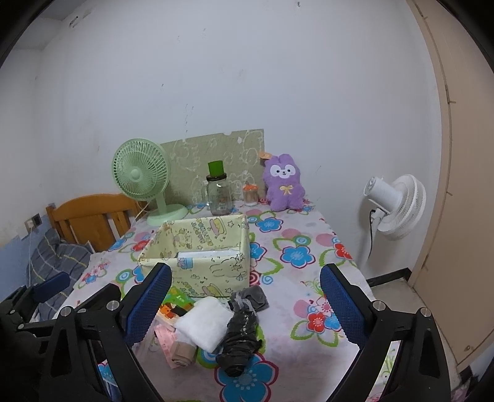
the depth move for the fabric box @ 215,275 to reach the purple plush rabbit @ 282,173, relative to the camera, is farther
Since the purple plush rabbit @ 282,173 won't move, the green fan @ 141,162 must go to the right in the image to meet it.
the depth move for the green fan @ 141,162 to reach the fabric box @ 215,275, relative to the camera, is closer
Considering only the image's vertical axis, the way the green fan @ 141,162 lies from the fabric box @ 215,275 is up.
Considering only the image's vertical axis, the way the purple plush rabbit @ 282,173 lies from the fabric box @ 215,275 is up.
